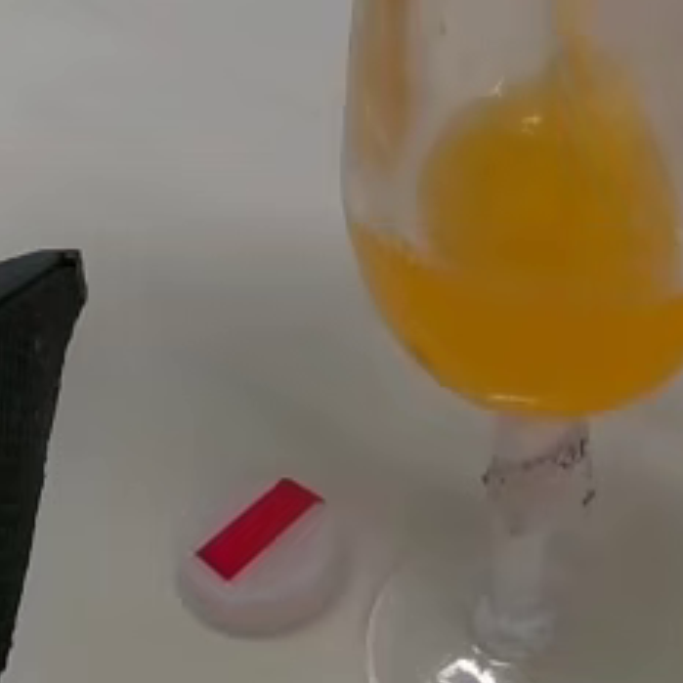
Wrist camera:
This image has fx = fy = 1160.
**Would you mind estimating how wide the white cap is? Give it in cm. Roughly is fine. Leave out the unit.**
4

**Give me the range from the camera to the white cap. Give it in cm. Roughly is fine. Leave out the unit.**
25

